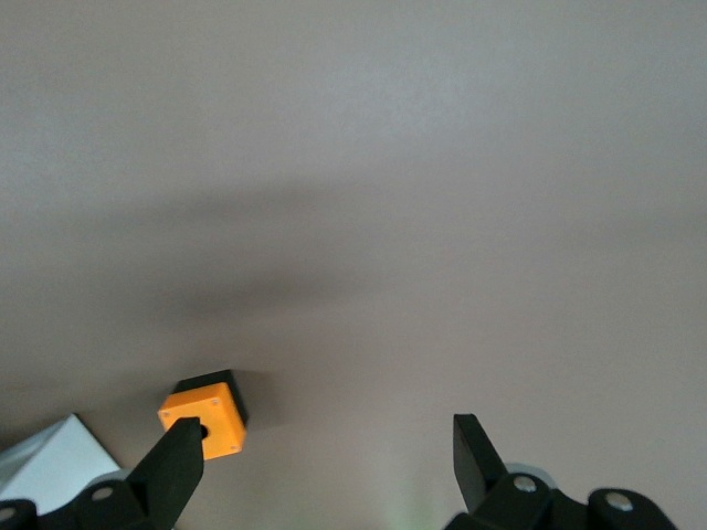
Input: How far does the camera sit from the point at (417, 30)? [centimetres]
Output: Estimated at 43.5 cm.
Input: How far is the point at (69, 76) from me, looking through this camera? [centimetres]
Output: Looks like 43.4 cm.
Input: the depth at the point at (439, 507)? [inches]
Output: Maybe 24.2 in.
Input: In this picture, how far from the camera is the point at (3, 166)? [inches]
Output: The camera is 17.9 in from the point at (3, 166).
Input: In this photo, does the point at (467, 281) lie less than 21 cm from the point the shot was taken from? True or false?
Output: False.
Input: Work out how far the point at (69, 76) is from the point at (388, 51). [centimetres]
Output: Somewhere around 32.9 cm.
